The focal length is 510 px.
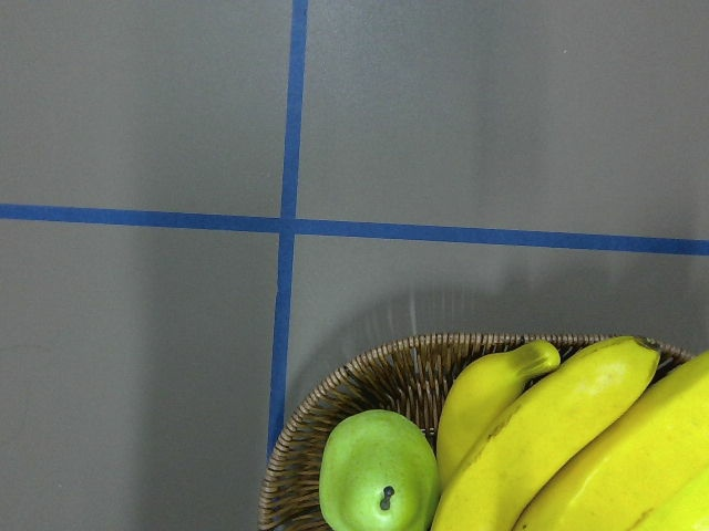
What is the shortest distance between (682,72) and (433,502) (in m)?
0.314

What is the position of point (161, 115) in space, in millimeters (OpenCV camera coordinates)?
(-129, -99, 340)

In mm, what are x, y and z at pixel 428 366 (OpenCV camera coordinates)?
(46, 64, 319)

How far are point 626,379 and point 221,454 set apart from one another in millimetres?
253

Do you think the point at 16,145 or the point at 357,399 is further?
the point at 16,145

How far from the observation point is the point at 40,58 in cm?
34.1

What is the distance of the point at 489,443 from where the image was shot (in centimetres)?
25.8

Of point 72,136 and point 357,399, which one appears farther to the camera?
point 72,136

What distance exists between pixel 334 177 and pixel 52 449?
266mm

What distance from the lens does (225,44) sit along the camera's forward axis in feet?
1.110

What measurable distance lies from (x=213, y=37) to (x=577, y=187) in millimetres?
261

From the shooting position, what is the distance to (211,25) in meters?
0.338

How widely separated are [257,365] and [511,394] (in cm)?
16.4

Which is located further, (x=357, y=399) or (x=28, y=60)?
(x=28, y=60)

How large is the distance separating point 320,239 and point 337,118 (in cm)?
8.1

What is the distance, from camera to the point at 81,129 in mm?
341

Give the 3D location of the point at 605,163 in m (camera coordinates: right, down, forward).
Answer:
(0.165, -0.066, 0.336)

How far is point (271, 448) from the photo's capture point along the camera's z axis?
1.128 ft

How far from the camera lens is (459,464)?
0.269 meters

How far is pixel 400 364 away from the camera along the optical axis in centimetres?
31.0

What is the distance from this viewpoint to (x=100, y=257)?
13.50 inches
